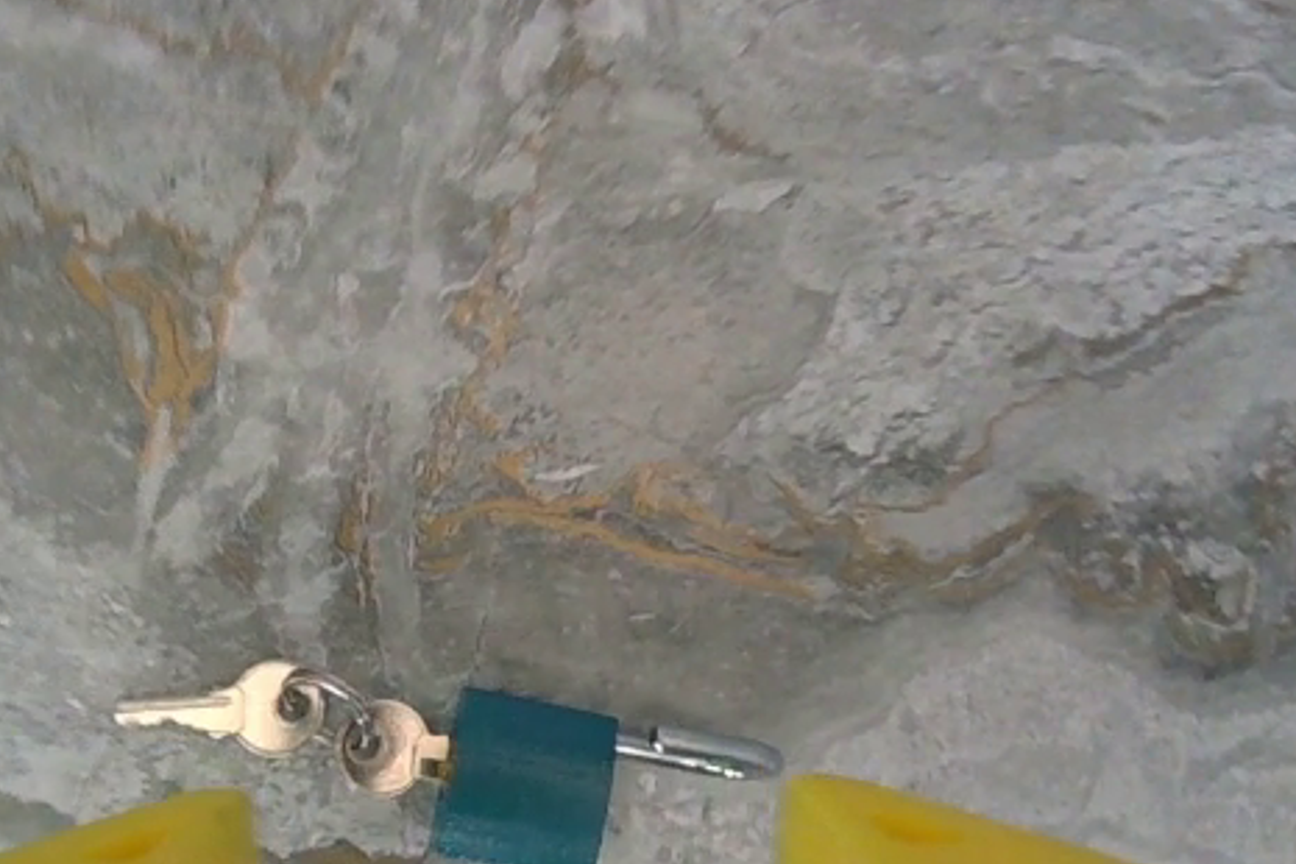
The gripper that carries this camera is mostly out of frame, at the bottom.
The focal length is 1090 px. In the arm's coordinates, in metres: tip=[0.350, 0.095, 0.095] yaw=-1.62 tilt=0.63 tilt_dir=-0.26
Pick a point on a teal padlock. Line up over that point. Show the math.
Teal padlock: pixel (522, 781)
Where the gripper would land: (448, 736)
Error right in the image ≈ 0.010 m
Error up in the image ≈ -0.006 m
Image right, in the arm's axes = (cos(yaw), sin(yaw)) = (cos(-1.62), sin(-1.62)) = (-0.049, -0.999)
Image up, in the arm's axes = (-sin(yaw), cos(yaw)) = (0.999, -0.049)
Move = error right × image right + error up × image up = 0.010 × (-0.049, -0.999) + (-0.006) × (0.999, -0.049) = (-0.006, -0.010) m
Target = tip + move = (0.350, 0.095) + (-0.006, -0.010) = (0.344, 0.085) m
Length of the move = √((-0.006)² + (-0.010)²) = 0.012 m
Lined up to begin with (within 0.02 m)? 0.012 < 0.02, so yes
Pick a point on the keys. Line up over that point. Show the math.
Keys: pixel (246, 709)
Where the gripper would land: (448, 736)
Error right in the image ≈ -0.029 m
Error up in the image ≈ 0.004 m
Image right, in the arm's axes = (cos(yaw), sin(yaw)) = (cos(-1.62), sin(-1.62)) = (-0.049, -0.999)
Image up, in the arm's axes = (-sin(yaw), cos(yaw)) = (0.999, -0.049)
Move = error right × image right + error up × image up = -0.029 × (-0.049, -0.999) + 0.004 × (0.999, -0.049) = (0.005, 0.029) m
Target = tip + move = (0.350, 0.095) + (0.005, 0.029) = (0.355, 0.124) m
Length of the move = √(0.005² + 0.029²) = 0.029 m
Lined up to begin with (within 0.02 m)? 0.029 ≥ 0.02, so no
